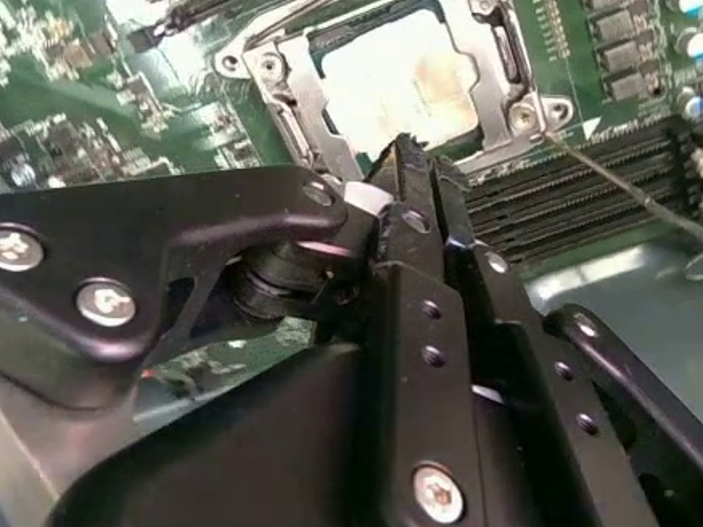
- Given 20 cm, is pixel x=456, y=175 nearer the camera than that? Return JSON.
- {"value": true}
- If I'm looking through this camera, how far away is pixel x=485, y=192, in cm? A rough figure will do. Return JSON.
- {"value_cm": 22}
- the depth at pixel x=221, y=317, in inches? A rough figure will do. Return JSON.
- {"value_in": 4}
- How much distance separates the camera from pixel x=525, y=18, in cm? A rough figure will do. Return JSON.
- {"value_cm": 19}
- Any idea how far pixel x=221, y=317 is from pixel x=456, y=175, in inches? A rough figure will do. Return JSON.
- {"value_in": 3}
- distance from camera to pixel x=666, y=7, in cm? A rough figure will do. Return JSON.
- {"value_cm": 19}
